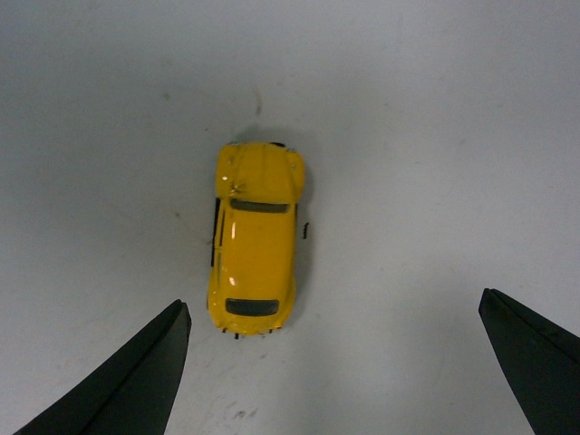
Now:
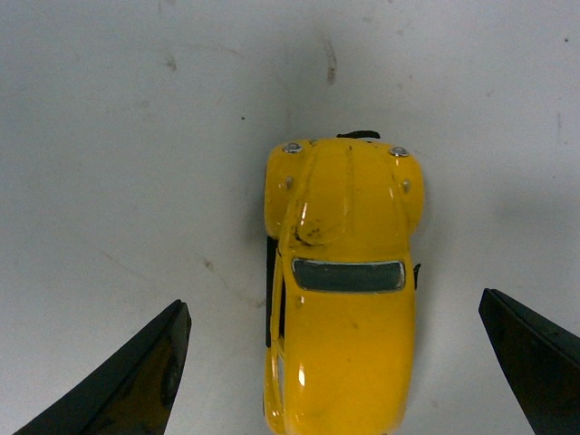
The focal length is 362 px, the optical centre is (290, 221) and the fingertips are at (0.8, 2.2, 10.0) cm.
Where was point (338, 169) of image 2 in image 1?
[257, 154]
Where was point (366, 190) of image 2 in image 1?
[271, 166]
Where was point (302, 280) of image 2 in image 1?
[233, 208]
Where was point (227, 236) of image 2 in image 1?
[191, 198]
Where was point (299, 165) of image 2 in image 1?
[237, 152]
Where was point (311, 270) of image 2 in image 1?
[239, 203]
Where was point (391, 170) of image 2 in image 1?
[285, 158]
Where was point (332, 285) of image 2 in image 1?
[250, 209]
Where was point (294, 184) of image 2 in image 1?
[233, 161]
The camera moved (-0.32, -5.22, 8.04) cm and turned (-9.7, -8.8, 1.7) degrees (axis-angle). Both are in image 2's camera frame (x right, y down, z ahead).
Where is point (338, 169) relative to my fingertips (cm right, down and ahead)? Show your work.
Match in image 1: (257, 154)
Lens distortion: small
Without the rotation = (257, 154) rotated by (9.7, 8.8, -1.7) degrees = (310, 88)
Disparity in y = 88 - 169 = -81 px
Pixels from centre = 88 - 221 = -133 px
Depth = (focal length * move down - pixels from centre * move ahead) / disparity = (362 * (-5.22) - (-133) * 8.04) / (-81) = (-1889.64 - (-1069.32)) / (-81) = -820.32 / (-81) = 10.1 cm
Right of the camera = (x - centre x) * depth / focal length = (338 - 290) * 10.1 / 362 = 1.3 cm
Down from the camera = (y - centre y) * depth / focal length = (169 - 221) * 10.1 / 362 = -1.5 cm
From the fingertips = (right, down, depth) - fingertips = (1.3, -1.5, 10.1) - (0.8, 2.2, 10.0) = (0.5, -3.7, 0.1) cm
If I closed now, would that point be between the fingertips? no
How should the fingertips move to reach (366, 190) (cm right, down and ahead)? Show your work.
Match in image 1: (271, 166)
Lens distortion: small
Without the rotation = (271, 166) rotated by (9.7, 8.8, -1.7) degrees = (325, 100)
Disparity in y = 100 - 190 = -90 px
Pixels from centre = 100 - 221 = -121 px
Depth = (focal length * move down - pixels from centre * move ahead) / disparity = (362 * (-5.22) - (-121) * 8.04) / (-90) = (-1889.64 - (-972.84)) / (-90) = -916.8 / (-90) = 10.2 cm
Right of the camera = (x - centre x) * depth / focal length = (366 - 290) * 10.2 / 362 = 2.1 cm
Down from the camera = (y - centre y) * depth / focal length = (190 - 221) * 10.2 / 362 = -0.9 cm
From the fingertips = (right, down, depth) - fingertips = (2.1, -0.9, 10.2) - (0.8, 2.2, 10.0) = (1.3, -3.1, 0.2) cm
If I closed now, would that point be between the fingertips? no
